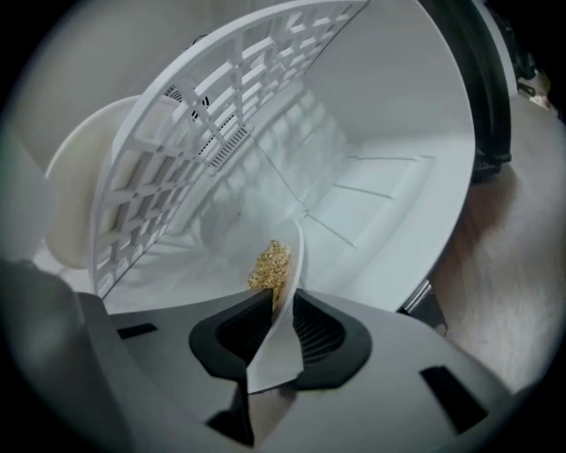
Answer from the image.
### Is the separation between pixel x=398, y=265 and the camera under 0.17 m?
(A) No (B) Yes
B

### Which one's further back, pixel x=310, y=266 or pixel x=182, y=211?
(A) pixel x=310, y=266 (B) pixel x=182, y=211
B

### In three-dimensional space, how far apart are pixel x=248, y=203 and pixel x=182, y=211?
(A) 0.241 m (B) 0.112 m
B

